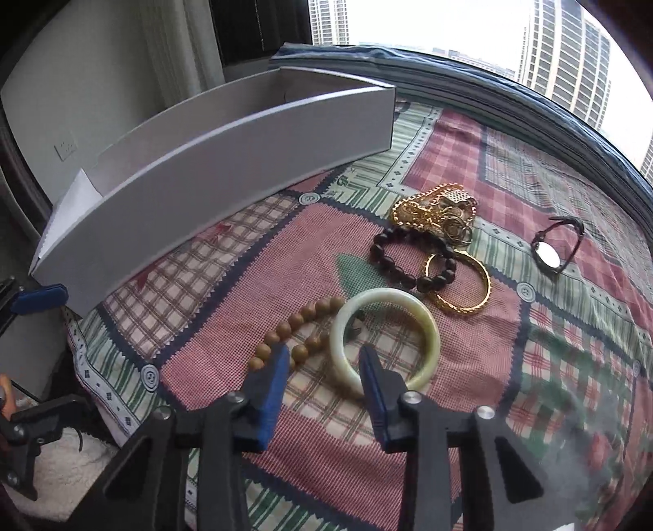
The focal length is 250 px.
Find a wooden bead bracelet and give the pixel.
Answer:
(294, 326)

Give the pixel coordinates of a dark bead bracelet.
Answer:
[387, 265]

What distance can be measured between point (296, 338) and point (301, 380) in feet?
0.106

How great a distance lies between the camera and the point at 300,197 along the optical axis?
0.880 feet

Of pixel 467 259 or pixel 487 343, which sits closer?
pixel 487 343

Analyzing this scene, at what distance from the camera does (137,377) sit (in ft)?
0.521

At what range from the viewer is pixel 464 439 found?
2.40 inches

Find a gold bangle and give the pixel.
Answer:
(481, 294)

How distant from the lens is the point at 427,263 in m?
0.202

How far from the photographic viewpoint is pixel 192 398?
0.490 ft

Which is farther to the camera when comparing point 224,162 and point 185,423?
point 224,162

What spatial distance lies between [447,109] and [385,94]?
11.56 inches

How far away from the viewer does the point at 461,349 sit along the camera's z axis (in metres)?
0.161

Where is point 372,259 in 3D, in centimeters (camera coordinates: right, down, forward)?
(4.3, -2.0, 21.5)

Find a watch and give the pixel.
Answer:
(547, 253)

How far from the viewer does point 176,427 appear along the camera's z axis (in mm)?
62

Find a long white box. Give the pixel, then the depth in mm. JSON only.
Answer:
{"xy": [228, 172], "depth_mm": 221}

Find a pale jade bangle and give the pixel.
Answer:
(386,296)

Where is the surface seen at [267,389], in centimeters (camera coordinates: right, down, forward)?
(-1.9, 3.7, 8.0)

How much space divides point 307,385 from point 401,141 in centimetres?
36.7

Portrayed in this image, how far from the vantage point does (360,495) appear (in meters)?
0.114

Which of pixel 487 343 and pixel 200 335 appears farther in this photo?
pixel 200 335

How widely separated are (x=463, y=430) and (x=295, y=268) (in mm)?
178
